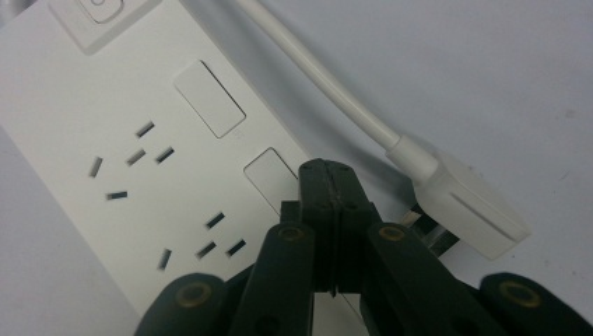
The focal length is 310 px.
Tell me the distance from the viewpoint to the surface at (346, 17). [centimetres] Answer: 14.3 cm
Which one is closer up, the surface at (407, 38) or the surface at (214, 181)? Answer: the surface at (214, 181)
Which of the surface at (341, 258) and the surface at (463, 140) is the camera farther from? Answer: the surface at (463, 140)
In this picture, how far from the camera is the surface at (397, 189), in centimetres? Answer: 13.4 cm
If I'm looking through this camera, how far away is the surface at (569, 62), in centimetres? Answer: 13.6 cm
